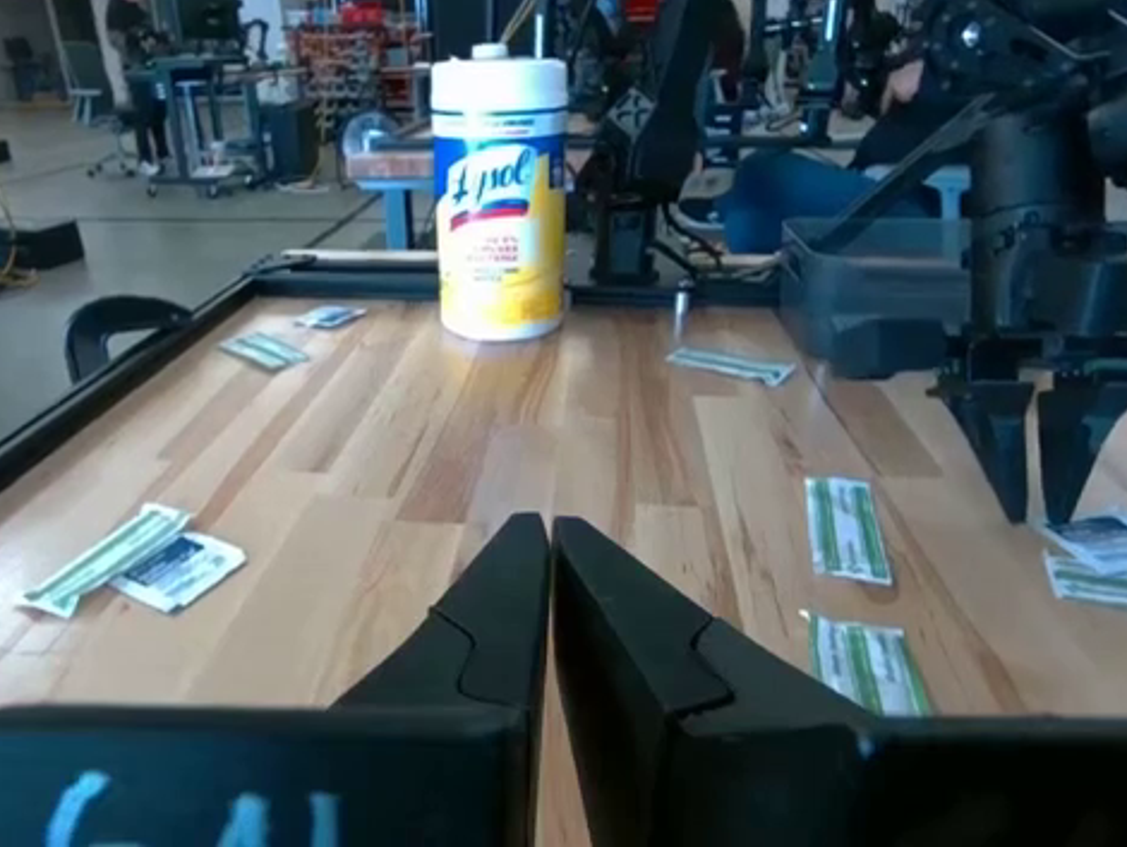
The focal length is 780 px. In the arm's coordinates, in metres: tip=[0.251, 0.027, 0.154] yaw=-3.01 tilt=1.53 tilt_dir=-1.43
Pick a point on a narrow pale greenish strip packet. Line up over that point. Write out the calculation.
Narrow pale greenish strip packet: at (862, 665)
Where the gripper would land: below the image
Error right in the image ≈ 0.136 m
Error up in the image ≈ 0.159 m
Image right, in the arm's axes = (cos(yaw), sin(yaw)) = (cos(-3.01), sin(-3.01)) = (-0.991, -0.131)
Image up, in the arm's axes = (-sin(yaw), cos(yaw)) = (0.131, -0.991)
Move = error right × image right + error up × image up = 0.136 × (-0.991, -0.131) + 0.159 × (0.131, -0.991) = (-0.114, -0.175) m
New position = tip + move = (0.251, 0.027) + (-0.114, -0.175) = (0.137, -0.148) m
Length of the move = √((-0.114)² + (-0.175)²) = 0.209 m
Already lined up (within 0.02 m)? 0.209 ≥ 0.02, so no
